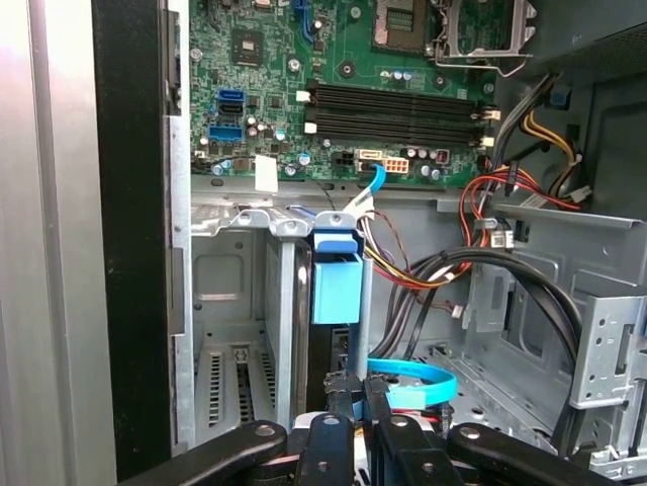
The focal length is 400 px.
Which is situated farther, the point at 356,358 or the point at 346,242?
the point at 356,358

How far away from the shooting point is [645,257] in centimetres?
21.2

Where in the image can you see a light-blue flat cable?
[441, 390]

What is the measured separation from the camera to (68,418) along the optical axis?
314 millimetres

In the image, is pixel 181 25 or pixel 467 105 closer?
pixel 181 25

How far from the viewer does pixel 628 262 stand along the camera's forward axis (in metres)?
0.22

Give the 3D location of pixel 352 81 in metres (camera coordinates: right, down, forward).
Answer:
(0.022, -0.125, 0.300)

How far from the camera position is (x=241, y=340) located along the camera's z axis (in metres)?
0.33

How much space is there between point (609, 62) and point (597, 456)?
10.56 inches

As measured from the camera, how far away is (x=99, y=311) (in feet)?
1.00

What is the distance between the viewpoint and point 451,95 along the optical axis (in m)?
0.32

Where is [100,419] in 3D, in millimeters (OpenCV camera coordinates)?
(-180, 139, 320)

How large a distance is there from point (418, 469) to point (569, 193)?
0.36 m

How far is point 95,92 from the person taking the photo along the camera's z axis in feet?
0.40

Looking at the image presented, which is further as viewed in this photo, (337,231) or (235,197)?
(235,197)

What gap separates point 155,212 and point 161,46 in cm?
5.3

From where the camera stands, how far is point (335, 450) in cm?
9.7

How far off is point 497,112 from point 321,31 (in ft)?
0.49
